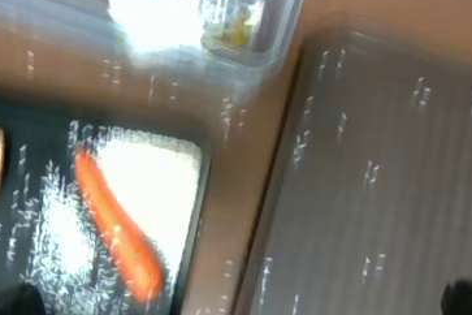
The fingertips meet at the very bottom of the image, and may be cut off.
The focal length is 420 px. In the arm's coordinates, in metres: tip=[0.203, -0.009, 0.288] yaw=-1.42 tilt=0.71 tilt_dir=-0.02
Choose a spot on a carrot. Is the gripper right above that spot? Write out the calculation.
Carrot: at (125, 240)
Where the gripper would land: (195, 270)
Gap right in the picture ~ -0.061 m
Gap up in the picture ~ 0.025 m
Picture right, in the arm's axes = (cos(yaw), sin(yaw)) = (cos(-1.42), sin(-1.42)) = (0.150, -0.989)
Picture up, in the arm's axes = (-sin(yaw), cos(yaw)) = (0.989, 0.150)
Move = gap right * picture right + gap up * picture up = -0.061 * (0.150, -0.989) + 0.025 * (0.989, 0.150) = (0.016, 0.064) m
Goal = tip + move = (0.203, -0.009) + (0.016, 0.064) = (0.219, 0.055) m
Distance to move = sqrt(0.016**2 + 0.064**2) = 0.066 m
Lined up (within 0.02 m)? 0.066 >= 0.02, so no
